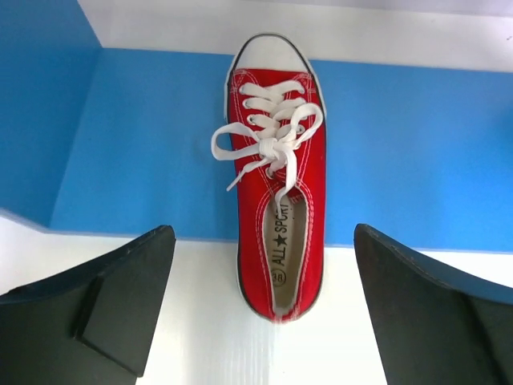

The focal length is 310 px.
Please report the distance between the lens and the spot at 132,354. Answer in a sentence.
In this image, the depth of the spot at 132,354 is roughly 0.104 m.
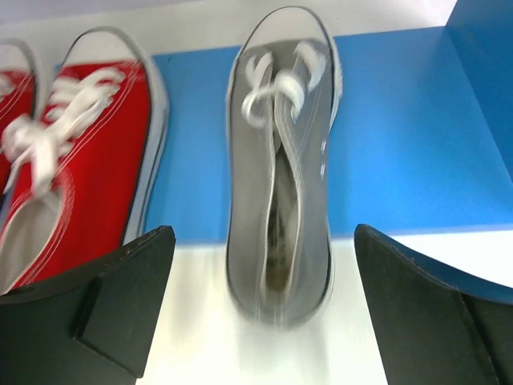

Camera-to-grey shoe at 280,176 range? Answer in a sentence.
The grey shoe at 280,176 sits 0.164 m from the camera.
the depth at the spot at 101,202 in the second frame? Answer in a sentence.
The range from the camera to the spot at 101,202 in the second frame is 0.188 m.
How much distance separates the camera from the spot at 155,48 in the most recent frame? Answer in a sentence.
Looking through the camera, the spot at 155,48 in the most recent frame is about 0.335 m away.
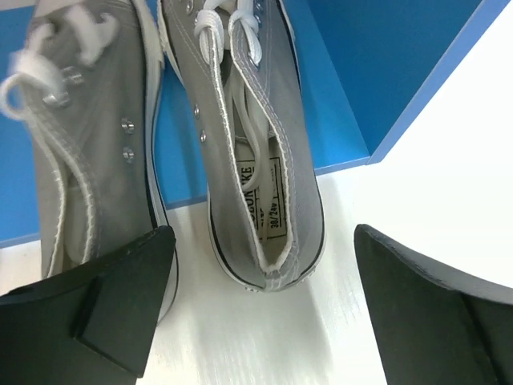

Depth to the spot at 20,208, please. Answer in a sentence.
In camera coordinates, the spot at 20,208 has a depth of 0.197 m.
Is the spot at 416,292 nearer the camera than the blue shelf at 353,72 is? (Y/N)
Y.
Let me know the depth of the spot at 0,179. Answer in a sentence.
From the lens, the spot at 0,179 is about 0.203 m away.
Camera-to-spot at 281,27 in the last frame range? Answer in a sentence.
Looking through the camera, the spot at 281,27 in the last frame is about 0.181 m away.
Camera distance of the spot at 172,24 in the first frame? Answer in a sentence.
Seen from the camera, the spot at 172,24 in the first frame lies at a depth of 0.354 m.
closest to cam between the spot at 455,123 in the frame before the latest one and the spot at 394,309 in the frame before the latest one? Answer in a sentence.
Of the spot at 455,123 in the frame before the latest one and the spot at 394,309 in the frame before the latest one, the shallower in depth is the spot at 394,309 in the frame before the latest one.
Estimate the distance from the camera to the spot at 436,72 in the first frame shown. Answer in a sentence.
The photo places the spot at 436,72 in the first frame shown at a depth of 0.337 m.
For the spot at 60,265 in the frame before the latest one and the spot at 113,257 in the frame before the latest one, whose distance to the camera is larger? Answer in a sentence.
Of the spot at 60,265 in the frame before the latest one and the spot at 113,257 in the frame before the latest one, the more distant from the viewpoint is the spot at 60,265 in the frame before the latest one.
